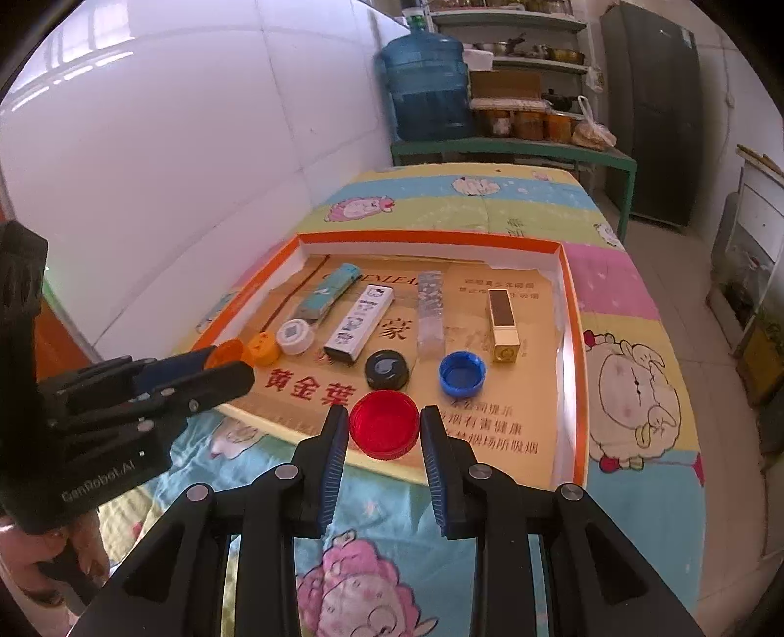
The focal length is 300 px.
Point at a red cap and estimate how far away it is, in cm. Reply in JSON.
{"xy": [385, 419], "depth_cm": 12.9}
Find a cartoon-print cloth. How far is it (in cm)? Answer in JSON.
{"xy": [382, 574], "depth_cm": 12.1}
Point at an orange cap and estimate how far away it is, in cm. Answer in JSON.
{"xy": [265, 350], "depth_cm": 23.5}
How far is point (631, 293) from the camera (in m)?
0.228
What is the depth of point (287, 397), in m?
0.215
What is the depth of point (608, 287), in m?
0.239
